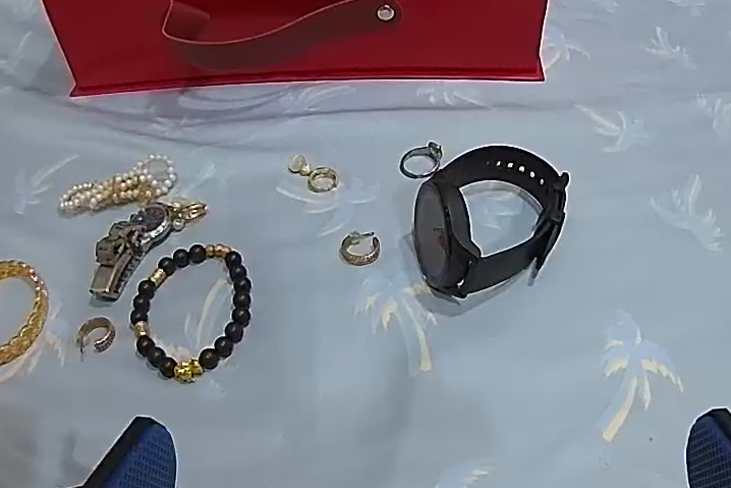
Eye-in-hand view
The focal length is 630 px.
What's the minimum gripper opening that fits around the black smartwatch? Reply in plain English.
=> The width of the black smartwatch is 0.075 m.
